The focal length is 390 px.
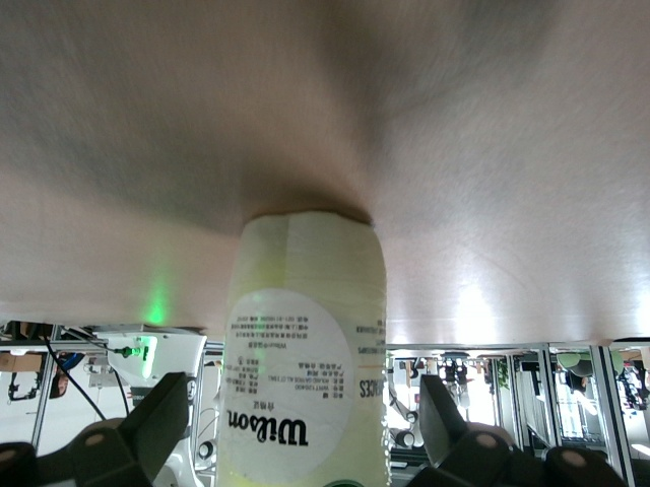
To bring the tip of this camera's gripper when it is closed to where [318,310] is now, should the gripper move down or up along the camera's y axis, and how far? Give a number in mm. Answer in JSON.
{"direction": "up", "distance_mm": 37}

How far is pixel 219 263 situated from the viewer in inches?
10.33

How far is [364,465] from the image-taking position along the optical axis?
5.70 inches

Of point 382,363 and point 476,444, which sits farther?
point 382,363

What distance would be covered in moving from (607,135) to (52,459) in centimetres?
18.0

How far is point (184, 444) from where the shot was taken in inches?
31.18

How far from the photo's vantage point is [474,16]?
0.075m

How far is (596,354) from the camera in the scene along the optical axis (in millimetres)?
1168

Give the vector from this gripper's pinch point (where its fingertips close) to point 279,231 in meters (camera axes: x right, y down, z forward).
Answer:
(-0.011, -0.069, 0.007)

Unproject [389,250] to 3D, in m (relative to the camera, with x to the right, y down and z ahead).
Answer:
(0.036, 0.001, 0.230)

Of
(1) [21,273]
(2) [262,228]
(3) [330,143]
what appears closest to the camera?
(3) [330,143]

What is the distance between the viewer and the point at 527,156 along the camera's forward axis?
0.414 ft

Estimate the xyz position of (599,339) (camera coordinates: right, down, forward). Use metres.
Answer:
(0.738, 0.249, 1.060)

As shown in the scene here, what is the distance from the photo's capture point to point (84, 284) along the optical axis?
13.38 inches

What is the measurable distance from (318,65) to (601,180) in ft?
0.378

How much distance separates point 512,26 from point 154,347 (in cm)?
81.9

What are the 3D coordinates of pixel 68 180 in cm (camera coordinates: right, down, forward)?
(-9.5, -2.5, 14.3)

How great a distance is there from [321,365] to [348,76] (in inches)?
4.06

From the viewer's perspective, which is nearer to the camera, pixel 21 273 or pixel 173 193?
pixel 173 193

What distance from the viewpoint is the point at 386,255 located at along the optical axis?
0.242m

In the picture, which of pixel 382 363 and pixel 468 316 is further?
pixel 468 316

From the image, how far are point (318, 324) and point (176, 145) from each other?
0.269 feet

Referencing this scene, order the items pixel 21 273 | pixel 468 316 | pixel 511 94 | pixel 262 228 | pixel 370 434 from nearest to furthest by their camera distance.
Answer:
pixel 511 94 < pixel 370 434 < pixel 262 228 < pixel 21 273 < pixel 468 316

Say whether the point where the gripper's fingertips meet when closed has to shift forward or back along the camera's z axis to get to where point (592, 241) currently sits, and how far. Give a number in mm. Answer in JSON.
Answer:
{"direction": "forward", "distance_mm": 48}

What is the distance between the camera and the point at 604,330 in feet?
2.552

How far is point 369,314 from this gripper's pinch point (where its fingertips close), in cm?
4.4

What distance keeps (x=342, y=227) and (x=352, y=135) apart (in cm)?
6.3
